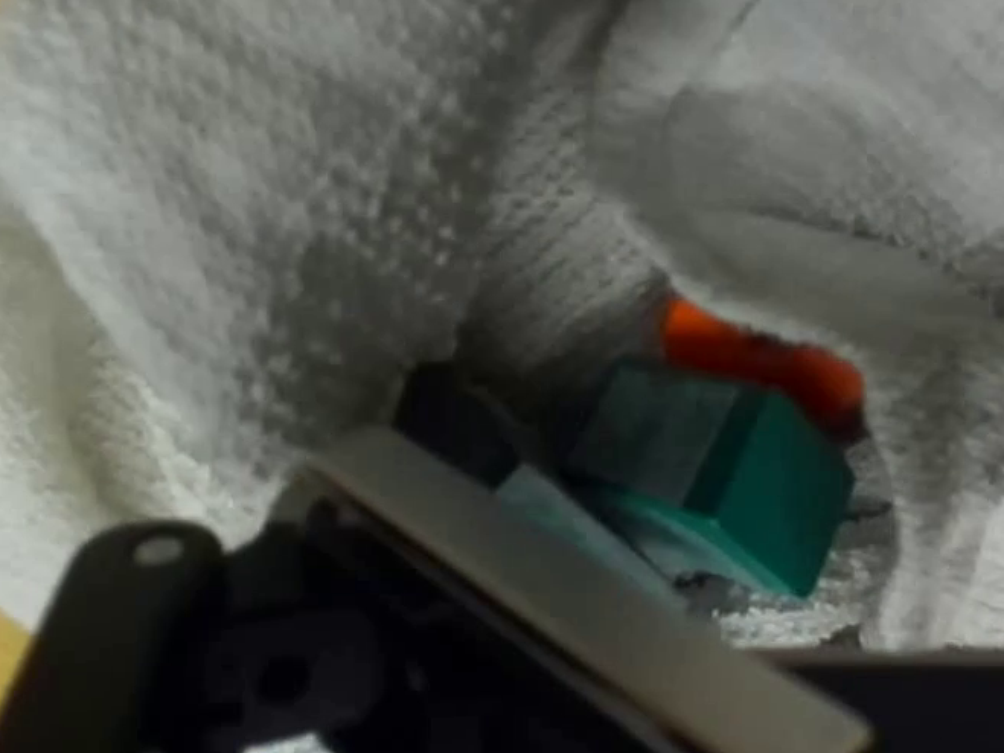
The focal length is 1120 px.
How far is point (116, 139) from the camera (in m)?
0.132
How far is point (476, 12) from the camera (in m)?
0.138
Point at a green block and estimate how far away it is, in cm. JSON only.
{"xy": [709, 473], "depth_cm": 16.4}
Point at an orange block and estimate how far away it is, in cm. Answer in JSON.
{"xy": [715, 348], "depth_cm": 17.9}
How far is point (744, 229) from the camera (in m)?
0.171
